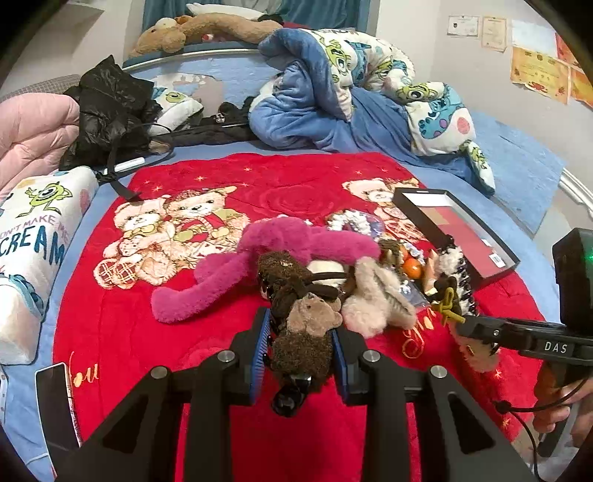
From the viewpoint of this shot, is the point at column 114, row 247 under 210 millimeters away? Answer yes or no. No
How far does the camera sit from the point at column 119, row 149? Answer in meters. 0.566 meters
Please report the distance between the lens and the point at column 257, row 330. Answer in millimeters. 94 millimeters
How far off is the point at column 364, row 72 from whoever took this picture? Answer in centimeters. 82.1 centimeters
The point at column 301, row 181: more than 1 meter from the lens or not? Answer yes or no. No
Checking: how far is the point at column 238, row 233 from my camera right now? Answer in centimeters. 37.8 centimeters
